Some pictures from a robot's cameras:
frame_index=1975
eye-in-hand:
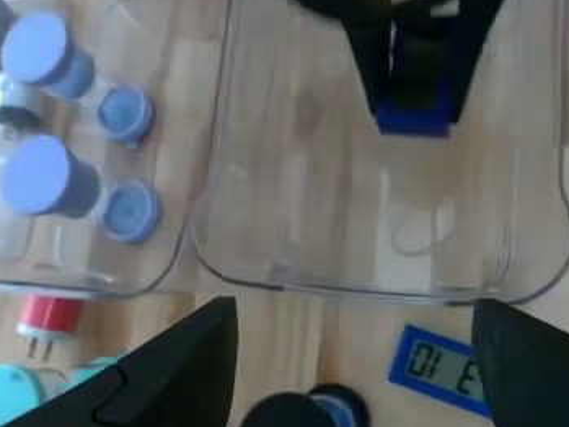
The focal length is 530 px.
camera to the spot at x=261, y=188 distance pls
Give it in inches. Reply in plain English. That's 14.3 in.
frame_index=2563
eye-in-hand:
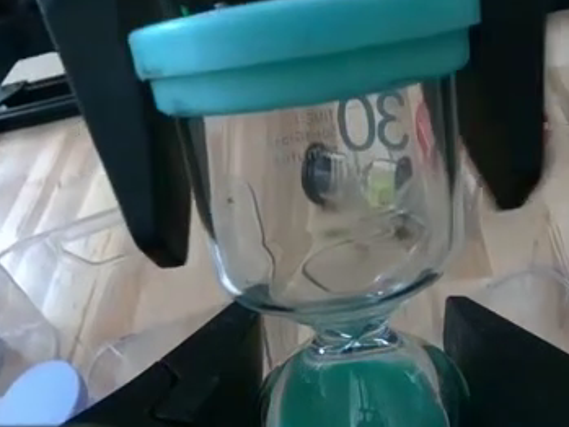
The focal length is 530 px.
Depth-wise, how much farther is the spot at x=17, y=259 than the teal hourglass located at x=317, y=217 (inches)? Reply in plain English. It's 16.9 in deeper.
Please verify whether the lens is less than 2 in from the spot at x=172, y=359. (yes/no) no
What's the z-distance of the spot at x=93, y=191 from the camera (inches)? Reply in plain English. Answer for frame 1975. It's 12.2 in away.
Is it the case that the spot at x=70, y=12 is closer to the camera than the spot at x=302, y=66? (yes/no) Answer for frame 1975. no
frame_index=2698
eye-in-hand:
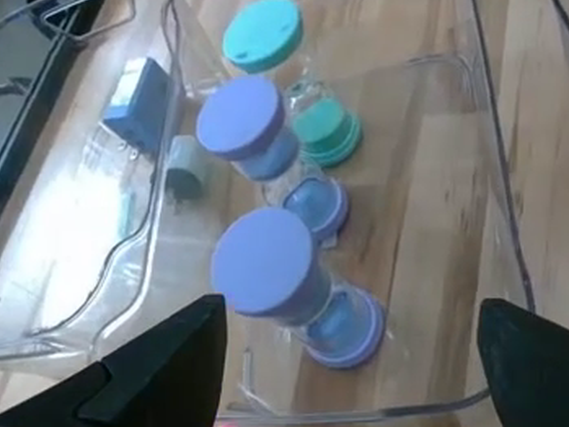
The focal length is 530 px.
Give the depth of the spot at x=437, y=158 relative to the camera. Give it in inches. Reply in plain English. Roughly 12.3 in.
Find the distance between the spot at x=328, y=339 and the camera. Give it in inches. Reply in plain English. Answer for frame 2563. Approximately 3.4 in.
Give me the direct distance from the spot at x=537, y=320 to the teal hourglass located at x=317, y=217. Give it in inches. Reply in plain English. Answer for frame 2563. Close to 11.4 in.
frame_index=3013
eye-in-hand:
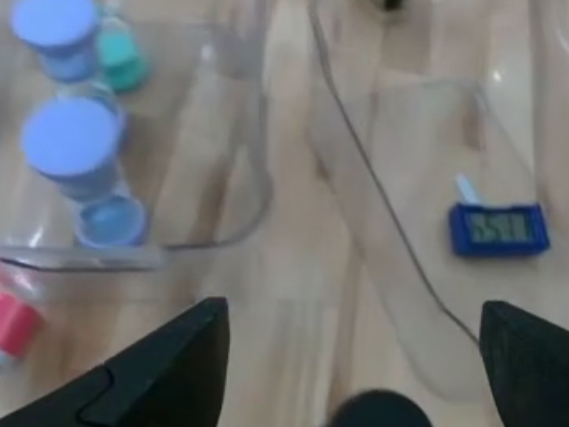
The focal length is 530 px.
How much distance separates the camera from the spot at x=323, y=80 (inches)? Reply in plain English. The depth is 16.4 in.
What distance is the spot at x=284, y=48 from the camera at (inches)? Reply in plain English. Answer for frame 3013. I'd say 16.9 in.
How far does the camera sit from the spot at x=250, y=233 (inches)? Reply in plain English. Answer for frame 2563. The camera is 3.2 in from the spot at x=250, y=233.
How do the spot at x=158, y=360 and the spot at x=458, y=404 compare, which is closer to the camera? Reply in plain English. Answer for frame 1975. The spot at x=158, y=360, by the look of it.
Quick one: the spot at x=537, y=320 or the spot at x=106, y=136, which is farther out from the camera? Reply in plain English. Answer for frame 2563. My answer is the spot at x=537, y=320.
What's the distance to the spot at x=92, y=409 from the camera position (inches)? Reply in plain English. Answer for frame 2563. I'd say 2.5 in.
